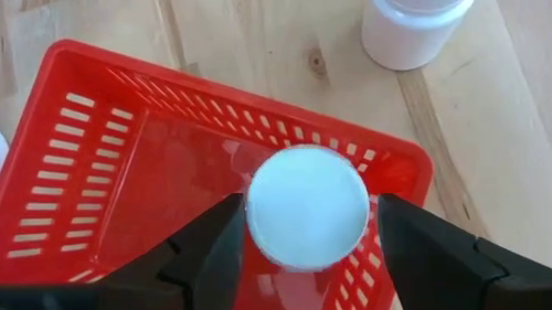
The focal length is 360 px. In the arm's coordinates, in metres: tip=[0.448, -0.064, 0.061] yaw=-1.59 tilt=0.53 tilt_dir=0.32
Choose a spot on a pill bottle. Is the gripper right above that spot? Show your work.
Pill bottle: at (307, 207)
Going straight down, the gripper lands at: (320, 211)
Offset right in the picture: about -0.003 m
Offset up in the picture: about 0.001 m
Picture right, in the arm's axes = (cos(yaw), sin(yaw)) = (cos(-1.59), sin(-1.59)) = (-0.019, -1.000)
Picture up, in the arm's axes = (-sin(yaw), cos(yaw)) = (1.000, -0.019)
Move = offset right * picture right + offset up * picture up = -0.003 * (-0.019, -1.000) + 0.001 * (1.000, -0.019) = (0.001, 0.003) m
Target = tip + move = (0.448, -0.064) + (0.001, 0.003) = (0.449, -0.061) m
Length of the move = sqrt(0.001^2 + 0.003^2) = 0.003 m
Lined up (within 0.02 m)? 0.003 < 0.02, so yes
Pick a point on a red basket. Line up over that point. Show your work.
Red basket: at (78, 143)
Going straight down, the gripper lands at: (320, 211)
Offset right in the picture: about -0.113 m
Offset up in the picture: about 0.029 m
Picture right, in the arm's axes = (cos(yaw), sin(yaw)) = (cos(-1.59), sin(-1.59)) = (-0.019, -1.000)
Picture up, in the arm's axes = (-sin(yaw), cos(yaw)) = (1.000, -0.019)
Move = offset right * picture right + offset up * picture up = -0.113 * (-0.019, -1.000) + 0.029 * (1.000, -0.019) = (0.031, 0.112) m
Target = tip + move = (0.448, -0.064) + (0.031, 0.112) = (0.479, 0.048) m
Length of the move = sqrt(0.031^2 + 0.112^2) = 0.116 m
Already lined up (within 0.02 m)? 0.116 >= 0.02, so no
